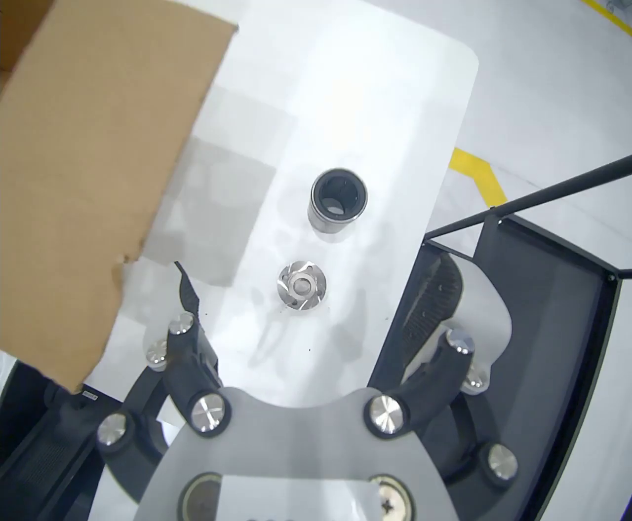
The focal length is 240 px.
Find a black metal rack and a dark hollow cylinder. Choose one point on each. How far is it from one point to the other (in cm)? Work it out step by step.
Black metal rack: at (544, 321), depth: about 49.1 cm
Dark hollow cylinder: at (337, 196), depth: about 25.4 cm
Difference in the image plane: about 55.4 cm
Depth difference = 49.1 - 25.4 = 23.7 cm
Straight-line distance = sqrt(difference in the image plane^2 + depth difference^2) = sqrt(55.4^2 + 23.7^2) = 60.3 cm
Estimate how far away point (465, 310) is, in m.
0.071
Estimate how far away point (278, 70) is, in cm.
28.7
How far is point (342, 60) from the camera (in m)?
0.289
